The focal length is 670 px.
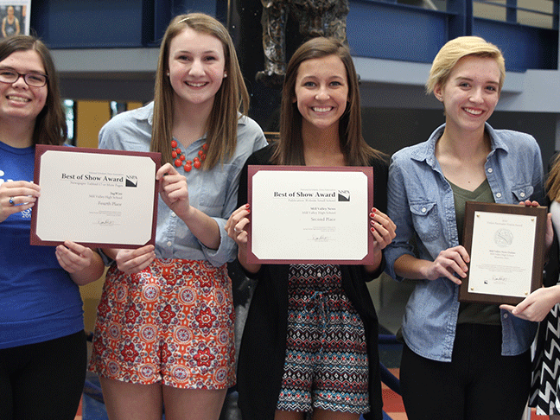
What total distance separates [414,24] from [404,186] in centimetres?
527

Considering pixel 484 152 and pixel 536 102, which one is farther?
pixel 536 102

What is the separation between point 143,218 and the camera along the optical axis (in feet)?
6.20

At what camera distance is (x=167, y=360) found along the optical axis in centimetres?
192

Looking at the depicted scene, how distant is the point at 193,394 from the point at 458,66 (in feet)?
4.05

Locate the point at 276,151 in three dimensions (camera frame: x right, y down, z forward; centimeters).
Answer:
(-1, -18, 203)

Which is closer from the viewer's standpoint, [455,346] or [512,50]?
[455,346]

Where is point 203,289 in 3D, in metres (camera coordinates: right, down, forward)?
(-0.22, 0.23, 1.96)

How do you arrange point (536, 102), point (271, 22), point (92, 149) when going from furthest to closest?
point (536, 102)
point (271, 22)
point (92, 149)

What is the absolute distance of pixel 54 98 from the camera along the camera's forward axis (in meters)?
1.98

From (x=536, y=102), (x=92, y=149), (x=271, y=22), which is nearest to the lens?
(x=92, y=149)

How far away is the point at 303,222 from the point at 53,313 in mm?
738

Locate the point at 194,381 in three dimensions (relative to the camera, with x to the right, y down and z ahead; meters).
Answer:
(-0.25, 0.49, 1.91)

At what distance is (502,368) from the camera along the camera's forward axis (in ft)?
6.29

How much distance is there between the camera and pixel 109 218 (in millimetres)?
1891

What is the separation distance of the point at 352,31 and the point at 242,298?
4.50 m

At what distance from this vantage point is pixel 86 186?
6.16 ft

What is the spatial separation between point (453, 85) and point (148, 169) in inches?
36.4

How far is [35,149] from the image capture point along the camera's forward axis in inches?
72.1

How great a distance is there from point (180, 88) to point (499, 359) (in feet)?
3.99

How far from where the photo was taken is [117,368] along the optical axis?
192 centimetres

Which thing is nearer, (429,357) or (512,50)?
(429,357)

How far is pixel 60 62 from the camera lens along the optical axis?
6923 mm
